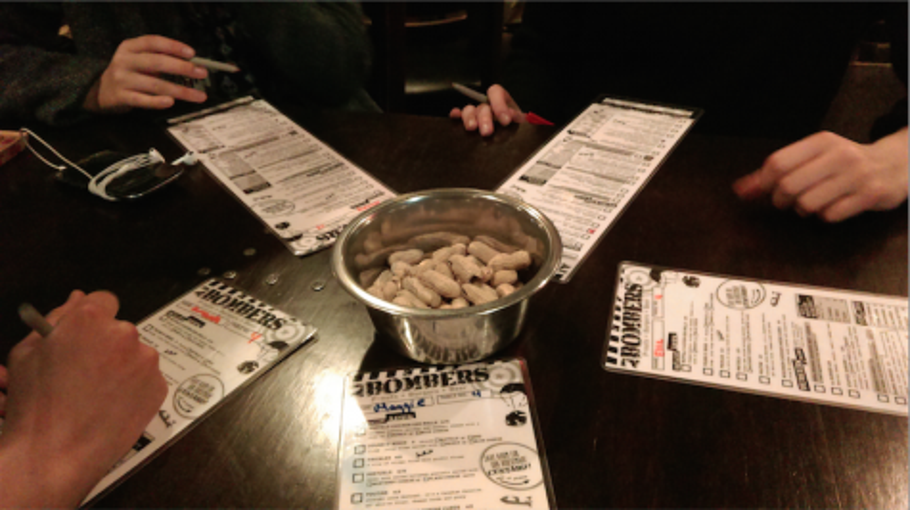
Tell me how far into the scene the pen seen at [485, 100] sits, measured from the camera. Somewhere near 69.9 cm.
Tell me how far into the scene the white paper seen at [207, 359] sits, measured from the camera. Somewhere near 38.9 cm.
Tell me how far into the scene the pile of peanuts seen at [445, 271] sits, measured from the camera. Somewhere near 41.9 cm.
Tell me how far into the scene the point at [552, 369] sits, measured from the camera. Somewhere near 38.3 cm.
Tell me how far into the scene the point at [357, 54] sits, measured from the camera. Somewhere near 88.0 cm.
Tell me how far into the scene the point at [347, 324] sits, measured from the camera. Somewhere near 41.8 cm.
